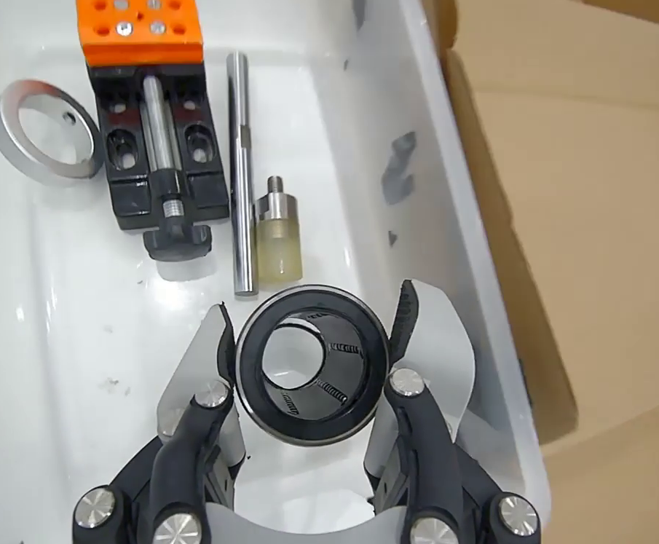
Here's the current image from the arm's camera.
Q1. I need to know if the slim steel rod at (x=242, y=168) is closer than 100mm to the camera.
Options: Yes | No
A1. No

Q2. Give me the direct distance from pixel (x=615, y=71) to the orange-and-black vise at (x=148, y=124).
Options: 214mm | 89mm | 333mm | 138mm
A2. 333mm

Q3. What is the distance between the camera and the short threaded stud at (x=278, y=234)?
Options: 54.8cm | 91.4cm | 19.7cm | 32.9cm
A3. 19.7cm

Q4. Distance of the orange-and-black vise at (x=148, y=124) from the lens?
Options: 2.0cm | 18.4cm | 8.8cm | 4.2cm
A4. 18.4cm

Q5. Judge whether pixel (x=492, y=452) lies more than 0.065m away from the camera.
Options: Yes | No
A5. Yes

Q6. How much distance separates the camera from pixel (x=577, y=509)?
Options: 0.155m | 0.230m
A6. 0.230m

